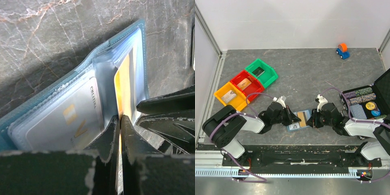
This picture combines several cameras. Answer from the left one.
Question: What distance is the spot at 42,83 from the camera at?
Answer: 114 mm

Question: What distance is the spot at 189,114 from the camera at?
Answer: 153 mm

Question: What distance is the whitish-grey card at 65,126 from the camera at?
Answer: 115 mm

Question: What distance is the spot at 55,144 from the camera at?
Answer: 112 mm

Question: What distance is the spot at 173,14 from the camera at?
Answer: 223 mm

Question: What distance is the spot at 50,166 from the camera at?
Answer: 34 mm

